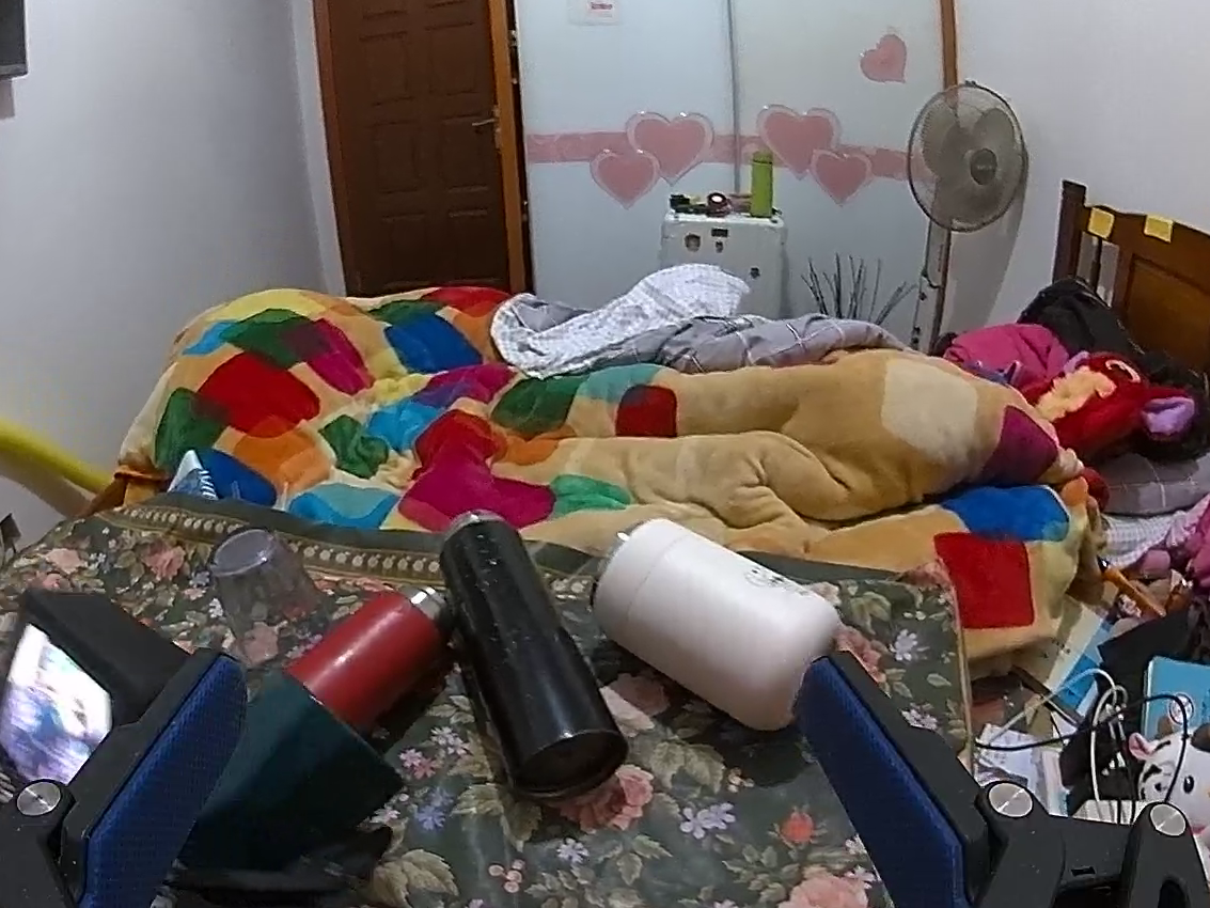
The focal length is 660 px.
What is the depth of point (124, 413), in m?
1.626
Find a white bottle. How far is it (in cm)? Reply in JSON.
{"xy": [737, 632], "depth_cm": 32.3}
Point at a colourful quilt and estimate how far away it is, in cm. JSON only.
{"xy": [333, 410], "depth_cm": 90.2}
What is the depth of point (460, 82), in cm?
241.0
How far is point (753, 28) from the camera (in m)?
1.659
